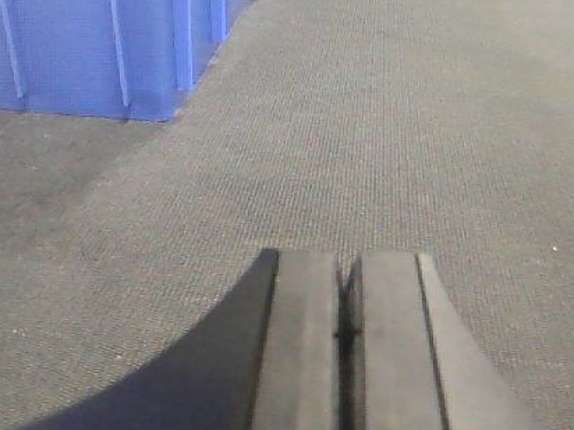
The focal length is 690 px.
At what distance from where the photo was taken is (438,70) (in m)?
0.58

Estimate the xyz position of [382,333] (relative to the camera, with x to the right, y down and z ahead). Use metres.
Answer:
(0.013, 0.016, 0.093)

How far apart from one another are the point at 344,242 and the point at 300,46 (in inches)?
12.81

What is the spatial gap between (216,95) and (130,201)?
15.2cm

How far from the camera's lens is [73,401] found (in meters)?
0.26

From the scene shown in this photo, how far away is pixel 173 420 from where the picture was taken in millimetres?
73

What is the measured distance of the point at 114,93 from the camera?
43.8 cm

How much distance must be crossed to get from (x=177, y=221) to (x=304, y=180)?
80mm

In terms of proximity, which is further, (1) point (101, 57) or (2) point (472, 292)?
(1) point (101, 57)

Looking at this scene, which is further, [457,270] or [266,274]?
[457,270]

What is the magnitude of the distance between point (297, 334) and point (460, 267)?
9.67 inches

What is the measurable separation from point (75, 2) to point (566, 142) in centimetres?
33.0

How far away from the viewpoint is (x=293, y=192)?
394 millimetres

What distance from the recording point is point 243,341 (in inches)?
3.52

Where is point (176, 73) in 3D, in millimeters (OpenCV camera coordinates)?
(-74, -95, 458)

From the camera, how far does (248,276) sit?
0.11 meters

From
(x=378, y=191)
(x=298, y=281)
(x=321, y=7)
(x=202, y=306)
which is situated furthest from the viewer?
(x=321, y=7)

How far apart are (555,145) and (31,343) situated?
342 millimetres

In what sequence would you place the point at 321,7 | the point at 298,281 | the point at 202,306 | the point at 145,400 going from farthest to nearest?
the point at 321,7 → the point at 202,306 → the point at 298,281 → the point at 145,400

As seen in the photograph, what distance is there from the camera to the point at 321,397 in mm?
83

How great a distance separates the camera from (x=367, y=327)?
9.3 cm

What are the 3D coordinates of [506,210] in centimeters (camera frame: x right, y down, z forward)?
(12.3, -0.2, 38.2)
